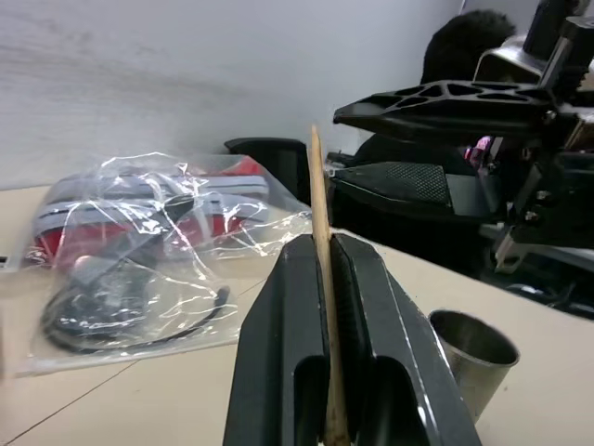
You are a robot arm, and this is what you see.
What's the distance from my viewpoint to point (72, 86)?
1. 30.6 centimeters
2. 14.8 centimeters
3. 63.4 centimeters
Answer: 3
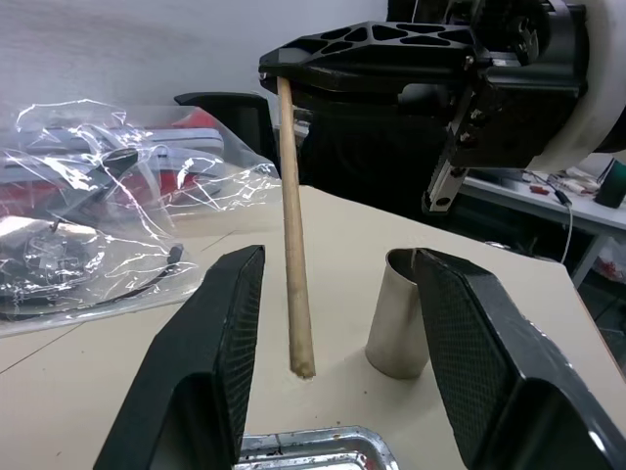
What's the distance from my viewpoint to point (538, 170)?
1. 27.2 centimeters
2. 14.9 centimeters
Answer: 2
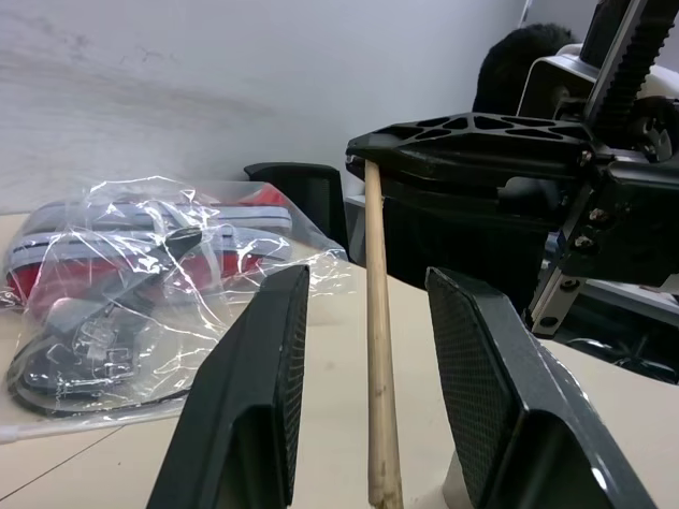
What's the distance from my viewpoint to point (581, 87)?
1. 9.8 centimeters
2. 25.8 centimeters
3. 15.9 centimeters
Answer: 3
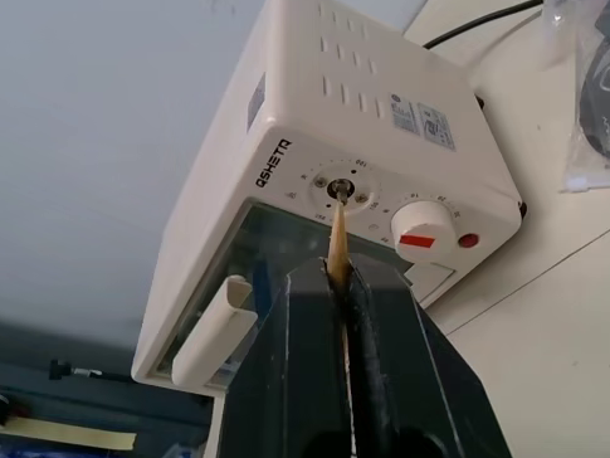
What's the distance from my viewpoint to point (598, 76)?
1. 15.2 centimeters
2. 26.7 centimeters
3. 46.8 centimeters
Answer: 2
